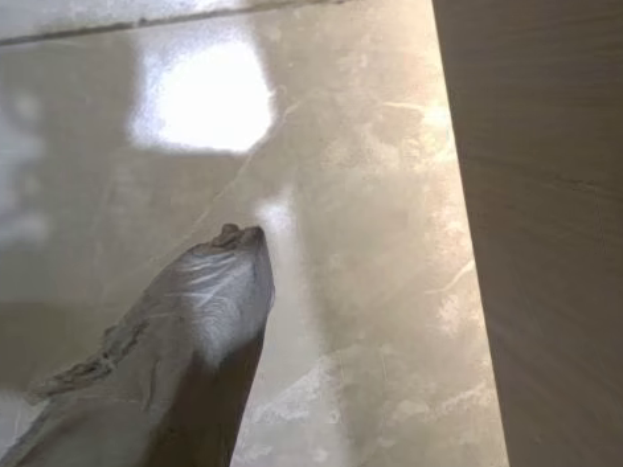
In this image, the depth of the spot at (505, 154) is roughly 0.37 metres.
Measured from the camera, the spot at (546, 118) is 0.32 metres away.
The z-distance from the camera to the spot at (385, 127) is 0.64 metres.
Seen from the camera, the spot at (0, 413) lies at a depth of 0.63 metres.
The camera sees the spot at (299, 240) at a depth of 0.64 metres.
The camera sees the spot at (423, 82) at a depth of 0.64 metres.
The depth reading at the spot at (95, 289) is 0.62 metres.
